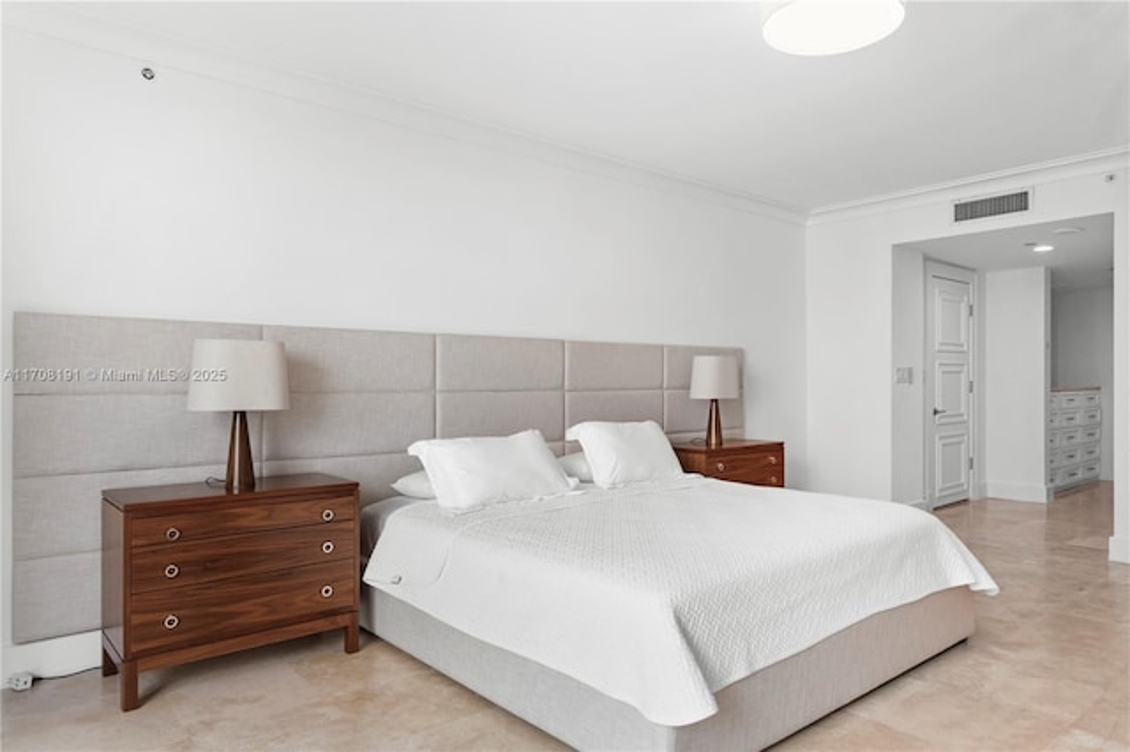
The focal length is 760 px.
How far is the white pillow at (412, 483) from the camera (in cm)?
336.5
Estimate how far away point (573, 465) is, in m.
3.955
